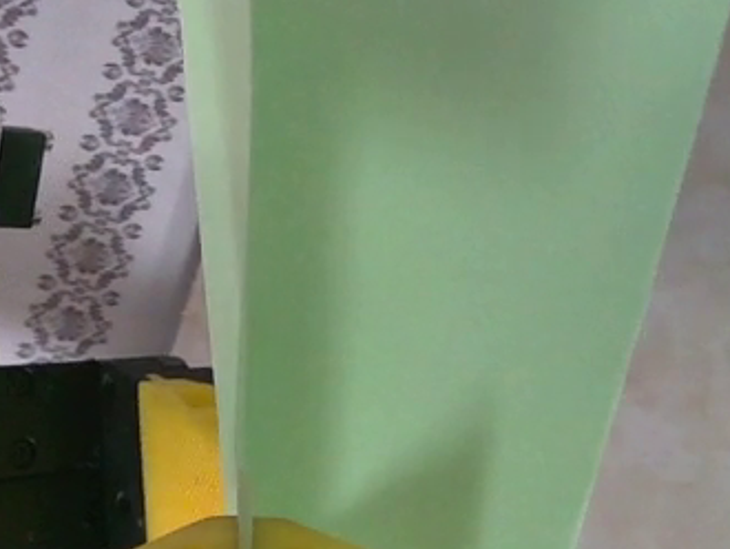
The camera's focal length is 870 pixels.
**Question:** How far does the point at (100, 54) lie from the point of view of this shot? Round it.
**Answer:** Roughly 26 in.

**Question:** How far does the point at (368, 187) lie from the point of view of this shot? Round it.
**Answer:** Roughly 4 in.

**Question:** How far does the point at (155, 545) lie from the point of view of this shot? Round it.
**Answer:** Roughly 3 in.

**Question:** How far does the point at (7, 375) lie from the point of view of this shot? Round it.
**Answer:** Roughly 7 in.

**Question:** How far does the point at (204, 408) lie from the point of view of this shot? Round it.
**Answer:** Roughly 7 in.

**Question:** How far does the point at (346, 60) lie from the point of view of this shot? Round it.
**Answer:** Roughly 4 in.

